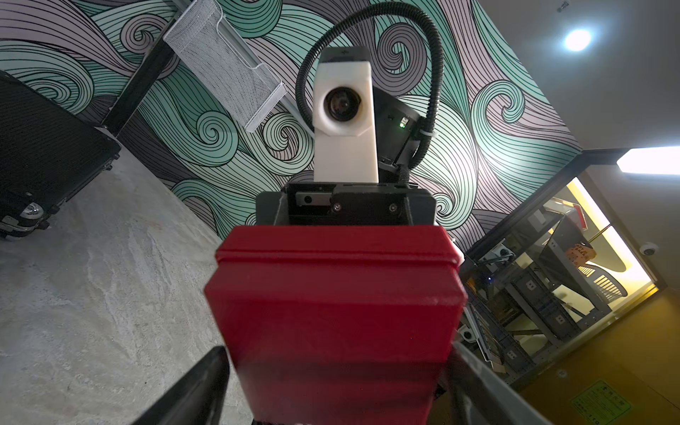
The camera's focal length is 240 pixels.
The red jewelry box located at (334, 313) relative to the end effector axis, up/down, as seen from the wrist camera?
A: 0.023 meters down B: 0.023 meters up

B

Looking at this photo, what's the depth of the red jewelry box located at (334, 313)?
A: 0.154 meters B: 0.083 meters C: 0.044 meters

B

